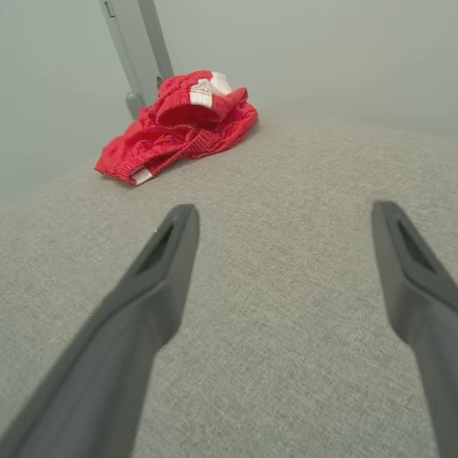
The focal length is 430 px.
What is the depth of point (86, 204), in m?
0.416
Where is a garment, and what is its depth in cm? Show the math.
Pixel: (182, 125)
Endpoints: (102, 152), (247, 93)
Size in pixels = √((247 − 102)² + (152 − 93)²) = 157 px
True size ≈ 17.3 cm
Depth = focal length × true size ÷ size in pixels = 430 × 17.3 ÷ 157 = 47.4 cm
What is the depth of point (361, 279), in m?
0.264
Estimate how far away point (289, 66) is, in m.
0.884
